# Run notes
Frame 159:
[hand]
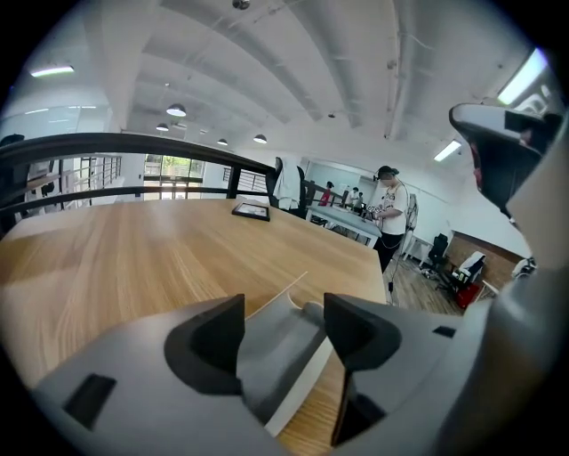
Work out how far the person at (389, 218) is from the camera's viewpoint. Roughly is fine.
139 centimeters
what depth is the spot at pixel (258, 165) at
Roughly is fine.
92 centimeters
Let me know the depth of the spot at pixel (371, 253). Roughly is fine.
49 centimeters
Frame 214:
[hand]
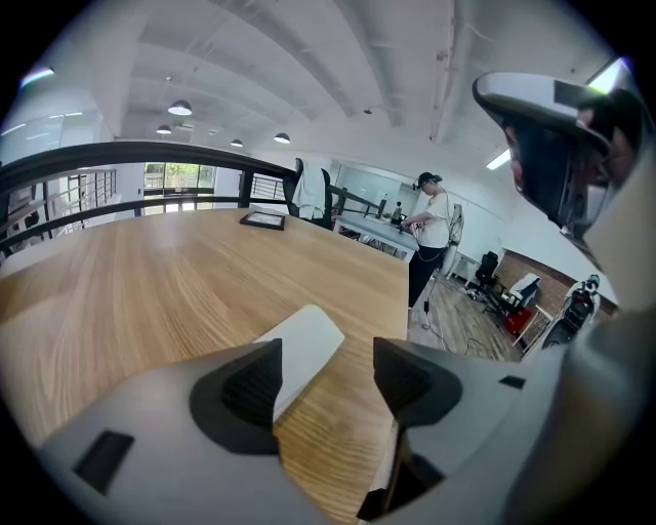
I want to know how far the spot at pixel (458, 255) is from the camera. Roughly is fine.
305 centimeters
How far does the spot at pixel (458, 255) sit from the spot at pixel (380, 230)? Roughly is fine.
308 centimeters
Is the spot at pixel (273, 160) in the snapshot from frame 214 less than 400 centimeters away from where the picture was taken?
No
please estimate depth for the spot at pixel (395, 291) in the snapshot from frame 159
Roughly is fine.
162 centimeters
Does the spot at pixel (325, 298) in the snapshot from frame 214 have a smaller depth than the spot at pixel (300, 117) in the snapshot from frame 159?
Yes
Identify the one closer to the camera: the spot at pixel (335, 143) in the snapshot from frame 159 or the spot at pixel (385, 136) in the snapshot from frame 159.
The spot at pixel (385, 136) in the snapshot from frame 159
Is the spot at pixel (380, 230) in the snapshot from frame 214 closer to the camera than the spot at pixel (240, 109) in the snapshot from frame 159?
Yes
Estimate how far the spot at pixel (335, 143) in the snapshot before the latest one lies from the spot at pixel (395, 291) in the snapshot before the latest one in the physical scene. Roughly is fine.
474 centimeters
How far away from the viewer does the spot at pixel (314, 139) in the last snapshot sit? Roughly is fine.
459 centimeters
